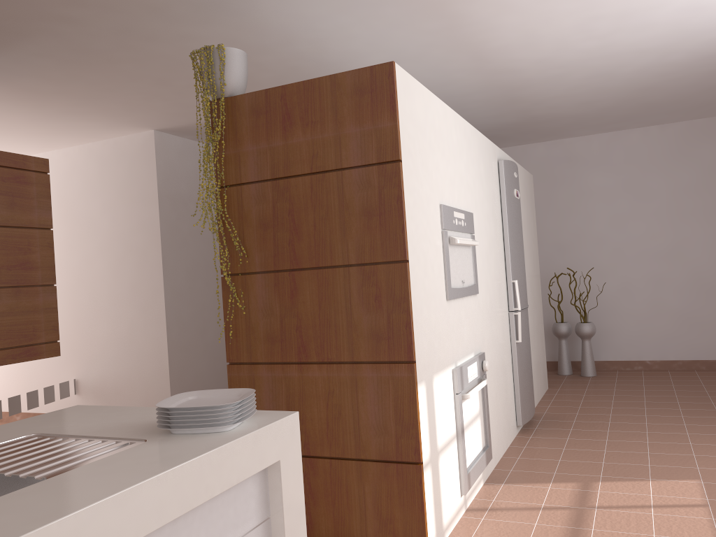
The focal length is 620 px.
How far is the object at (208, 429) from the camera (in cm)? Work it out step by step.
Edge pixels: (167, 429), (250, 415)
Actual size ≈ 21.5 cm
Apparent size = √((250 - 167)² + (429 - 415)²) = 84 px
Depth = focal length · actual size / apparent size = 620 · 21.5 / 84 = 158.7 cm
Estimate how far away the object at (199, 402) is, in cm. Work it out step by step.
Edge pixels: (157, 405), (255, 398)
Actual size ≈ 24.9 cm
Apparent size = √((255 - 157)² + (405 - 398)²) = 98 px
Depth = focal length · actual size / apparent size = 620 · 24.9 / 98 = 157.5 cm
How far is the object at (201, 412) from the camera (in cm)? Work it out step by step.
Edge pixels: (157, 419), (256, 407)
Actual size ≈ 25.2 cm
Apparent size = √((256 - 157)² + (419 - 407)²) = 100 px
Depth = focal length · actual size / apparent size = 620 · 25.2 / 100 = 156.2 cm
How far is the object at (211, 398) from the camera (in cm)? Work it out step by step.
Edge pixels: (158, 402), (254, 395)
Actual size ≈ 24.5 cm
Apparent size = √((254 - 158)² + (402 - 395)²) = 96 px
Depth = focal length · actual size / apparent size = 620 · 24.5 / 96 = 158.2 cm
